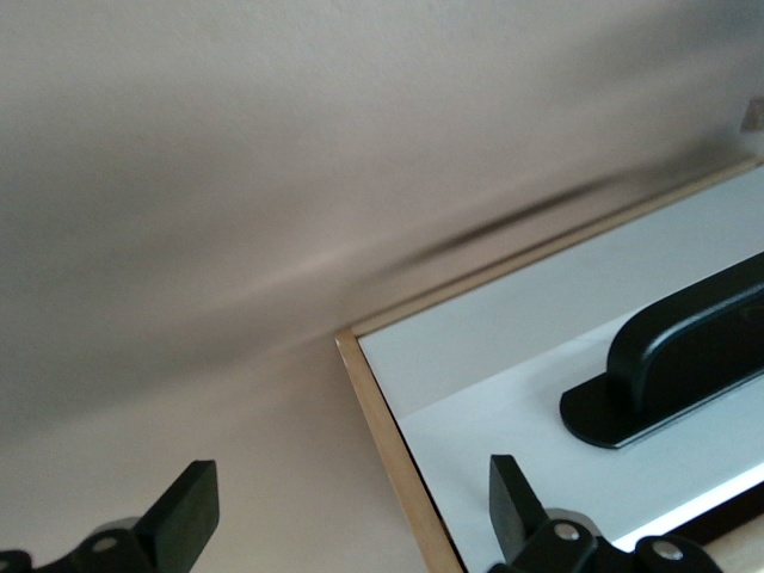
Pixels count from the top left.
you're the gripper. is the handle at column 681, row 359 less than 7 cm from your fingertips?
nope
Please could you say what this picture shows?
The picture shows a gripper's two dark fingers near a white, wood-edged object with a black handle, in front of a plain pale surface.
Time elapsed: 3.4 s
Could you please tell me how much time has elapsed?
The time elapsed is 3.4 seconds.
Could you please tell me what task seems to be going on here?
Possibly reaching for a handle
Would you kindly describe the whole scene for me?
A white panel or box with light wooden edging sits at an angle on the right, against a plain, softly shadowed pale surface. A black handle with a rounded end is mounted on the white part. Two dark gripper fingers reach in from the bottom of the view.
